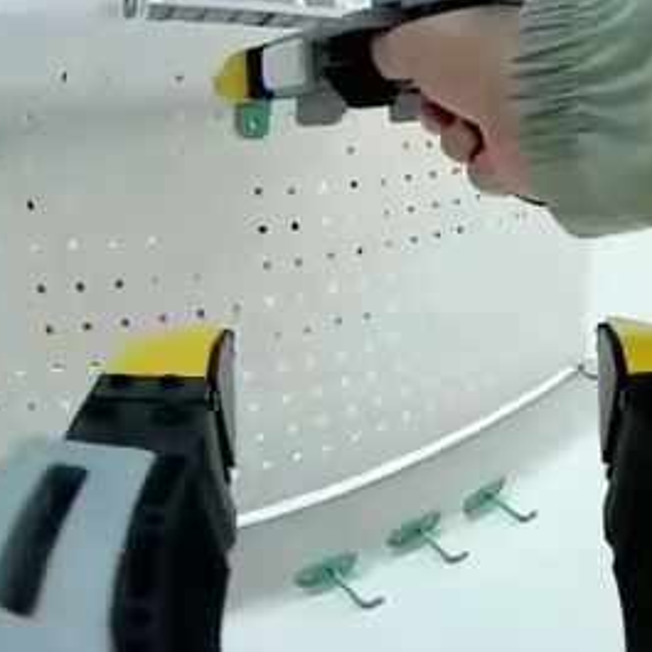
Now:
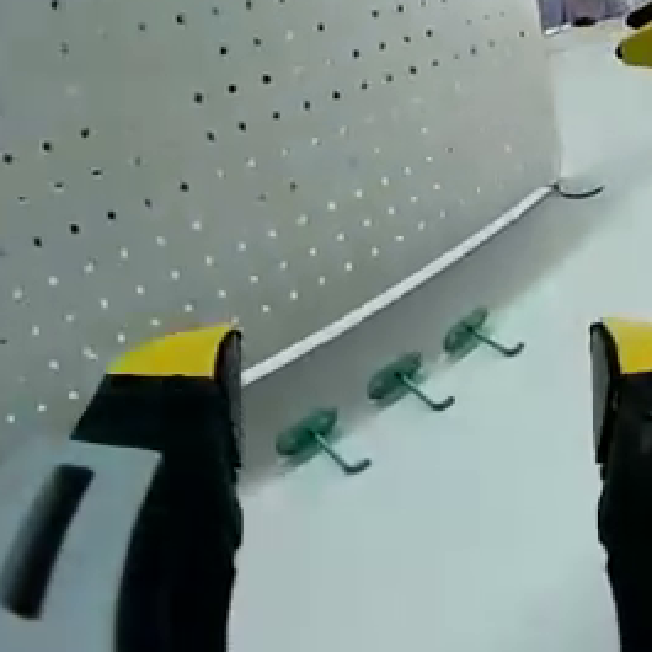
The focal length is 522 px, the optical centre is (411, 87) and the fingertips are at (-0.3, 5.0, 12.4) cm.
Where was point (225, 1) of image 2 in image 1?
[267, 145]
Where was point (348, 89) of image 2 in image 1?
[372, 245]
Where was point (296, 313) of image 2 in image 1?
[299, 446]
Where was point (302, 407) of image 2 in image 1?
[323, 549]
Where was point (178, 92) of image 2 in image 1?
[210, 223]
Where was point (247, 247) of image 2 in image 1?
[253, 377]
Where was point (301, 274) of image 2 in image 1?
[303, 411]
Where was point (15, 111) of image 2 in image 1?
[50, 212]
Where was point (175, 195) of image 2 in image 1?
[193, 317]
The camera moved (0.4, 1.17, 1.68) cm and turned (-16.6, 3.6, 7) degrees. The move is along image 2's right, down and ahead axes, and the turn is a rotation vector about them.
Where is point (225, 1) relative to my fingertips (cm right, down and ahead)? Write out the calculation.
In image 1: (267, 145)
Lens distortion: too large to triangulate
Estimated depth ≈ 32.1 cm
Right of the camera ≈ -12.1 cm
Down from the camera ≈ -5.6 cm
Offset = (right, down, depth) - fingertips = (-12.1, -5.6, 32.1) - (-0.3, 5.0, 12.4) = (-11.8, -10.6, 19.7) cm
Between the fingers? no
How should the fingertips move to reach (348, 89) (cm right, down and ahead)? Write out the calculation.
In image 1: (372, 245)
Lens distortion: too large to triangulate
Estimated depth ≈ 38.6 cm
Right of the camera = (x - centre x) · depth / focal length = (348 - 411) · 38.6 / 522 = -4.7 cm
Down from the camera = (y - centre y) · depth / focal length = (89 - 87) · 38.6 / 522 = 0.1 cm
Offset = (right, down, depth) - fingertips = (-4.7, 0.1, 38.6) - (-0.3, 5.0, 12.4) = (-4.4, -4.9, 26.2) cm
Between the fingers? no
